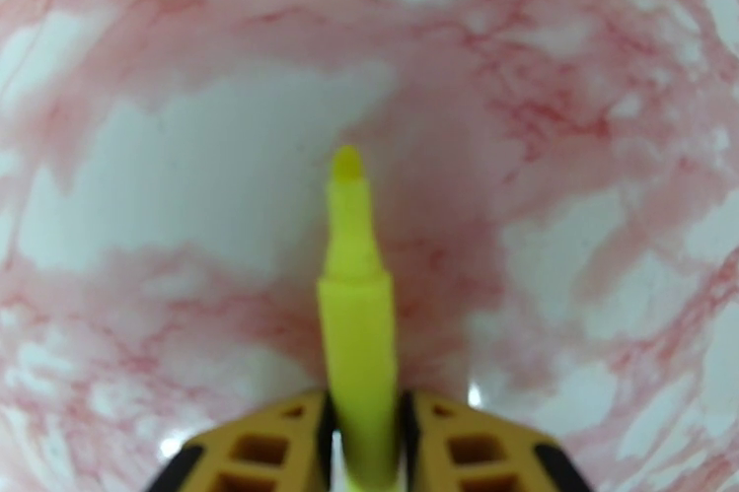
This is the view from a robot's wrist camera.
<question>In the image from the wrist camera, what shift lines the gripper up on the uncapped yellow pen @ <355, 318>?
[A] left 5 mm, up 31 mm
[B] left 5 mm, down 31 mm</question>
<answer>A</answer>
<question>the depth at the uncapped yellow pen @ <355, 318>?
[A] 27 mm
[B] 45 mm
[C] 126 mm
[D] 76 mm</question>
<answer>D</answer>
